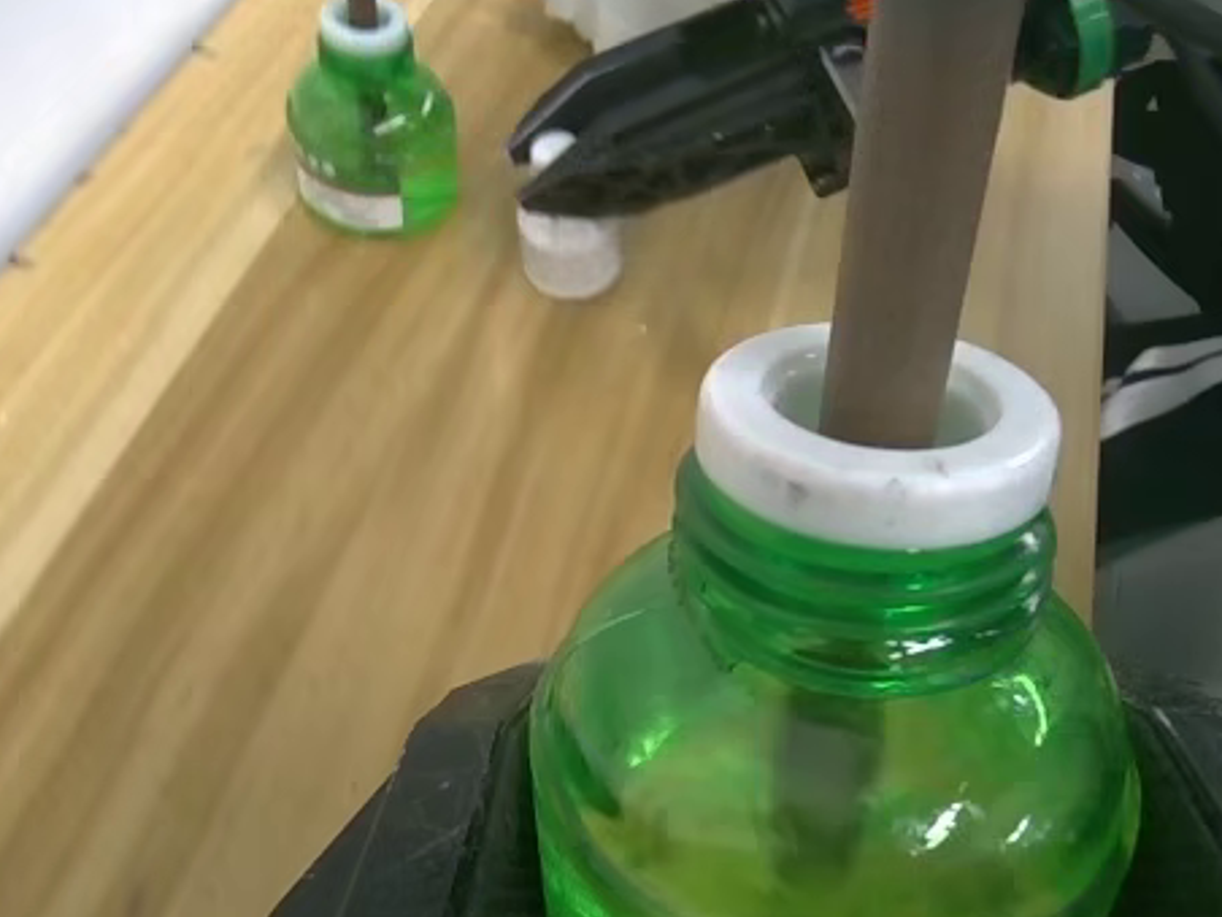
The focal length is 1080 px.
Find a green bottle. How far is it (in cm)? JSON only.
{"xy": [834, 769], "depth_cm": 6.6}
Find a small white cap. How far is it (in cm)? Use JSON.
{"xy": [366, 41], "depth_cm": 26.0}
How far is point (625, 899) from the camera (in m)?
0.07
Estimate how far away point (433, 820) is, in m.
0.07
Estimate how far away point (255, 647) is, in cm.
24.1
